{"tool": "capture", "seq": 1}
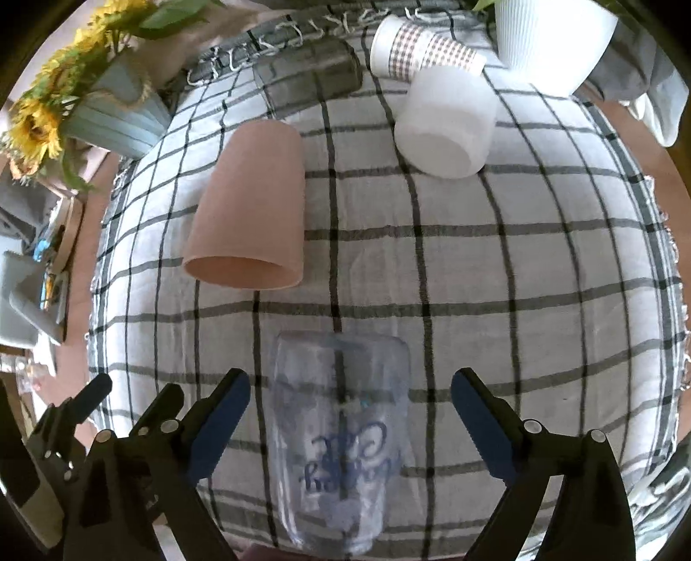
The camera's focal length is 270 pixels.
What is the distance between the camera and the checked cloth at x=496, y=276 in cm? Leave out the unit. 15.4
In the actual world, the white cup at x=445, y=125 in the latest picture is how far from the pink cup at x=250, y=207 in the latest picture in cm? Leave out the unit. 11.8
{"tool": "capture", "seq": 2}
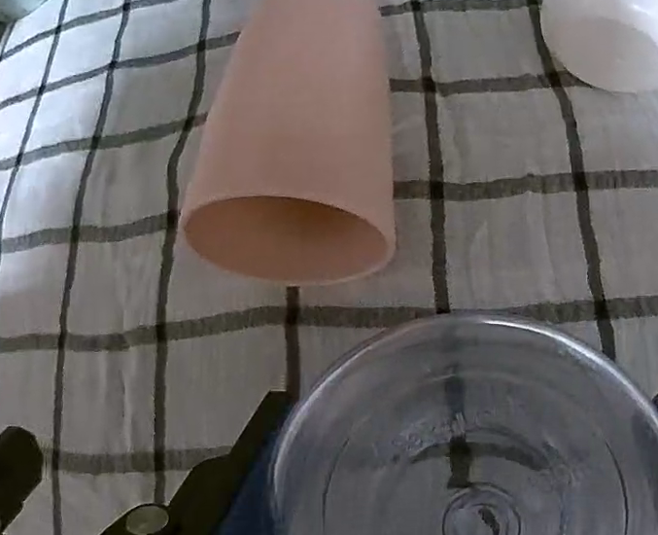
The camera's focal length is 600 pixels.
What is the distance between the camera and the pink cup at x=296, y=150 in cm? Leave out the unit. 18.0
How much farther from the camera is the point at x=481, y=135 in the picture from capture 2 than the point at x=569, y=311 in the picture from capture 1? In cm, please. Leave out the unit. 10.1
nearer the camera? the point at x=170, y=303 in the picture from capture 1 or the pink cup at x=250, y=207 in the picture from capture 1 pink cup at x=250, y=207 in the picture from capture 1
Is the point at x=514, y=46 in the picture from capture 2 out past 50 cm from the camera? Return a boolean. false
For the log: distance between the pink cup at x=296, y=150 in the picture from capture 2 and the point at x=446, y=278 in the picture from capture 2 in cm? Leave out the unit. 7.8
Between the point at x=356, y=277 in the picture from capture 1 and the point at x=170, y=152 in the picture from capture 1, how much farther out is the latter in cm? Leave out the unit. 8.2
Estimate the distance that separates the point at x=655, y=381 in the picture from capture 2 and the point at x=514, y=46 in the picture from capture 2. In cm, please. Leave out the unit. 16.1
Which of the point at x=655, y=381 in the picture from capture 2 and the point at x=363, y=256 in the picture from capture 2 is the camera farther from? point at x=363, y=256 in the picture from capture 2
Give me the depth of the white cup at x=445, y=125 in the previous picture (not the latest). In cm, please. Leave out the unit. 12.3
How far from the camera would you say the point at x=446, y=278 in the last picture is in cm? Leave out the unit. 22.1
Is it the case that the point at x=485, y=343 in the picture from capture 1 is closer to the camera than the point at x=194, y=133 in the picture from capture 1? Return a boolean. true
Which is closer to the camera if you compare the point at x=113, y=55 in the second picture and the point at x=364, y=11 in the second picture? point at x=364, y=11 in the second picture
